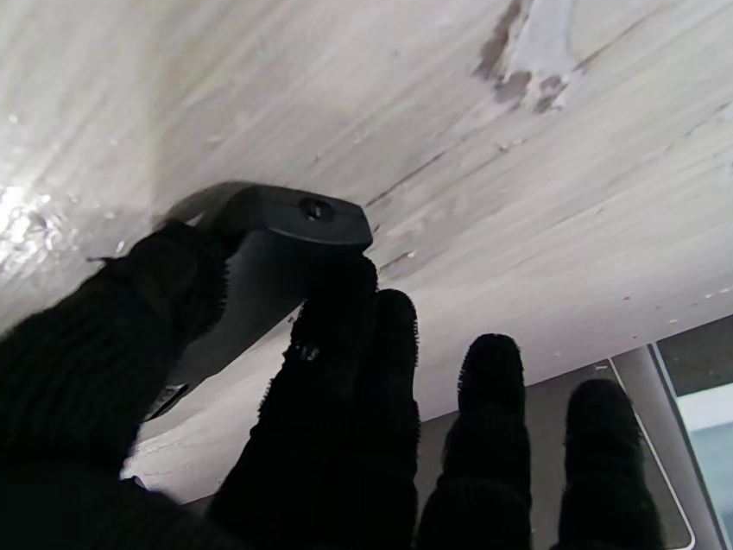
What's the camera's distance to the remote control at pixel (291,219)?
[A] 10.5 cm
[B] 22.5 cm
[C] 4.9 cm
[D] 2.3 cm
A
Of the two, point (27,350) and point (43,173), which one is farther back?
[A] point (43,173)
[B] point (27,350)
A
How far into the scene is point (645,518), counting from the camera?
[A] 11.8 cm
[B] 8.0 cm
A
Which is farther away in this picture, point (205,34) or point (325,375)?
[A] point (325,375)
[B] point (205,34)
A
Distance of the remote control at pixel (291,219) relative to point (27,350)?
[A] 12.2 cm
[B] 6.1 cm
B
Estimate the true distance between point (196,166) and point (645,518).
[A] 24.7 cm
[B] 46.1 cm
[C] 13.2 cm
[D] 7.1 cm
C
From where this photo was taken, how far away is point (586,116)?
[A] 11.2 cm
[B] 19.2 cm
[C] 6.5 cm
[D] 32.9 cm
A
